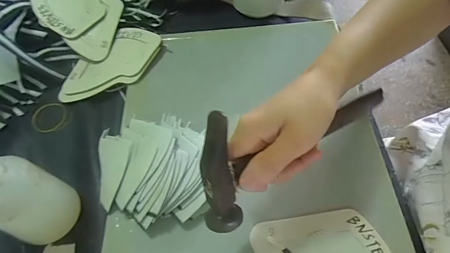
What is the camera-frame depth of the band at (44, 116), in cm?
40.8
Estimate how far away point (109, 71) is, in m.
0.420
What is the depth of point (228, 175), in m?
0.272
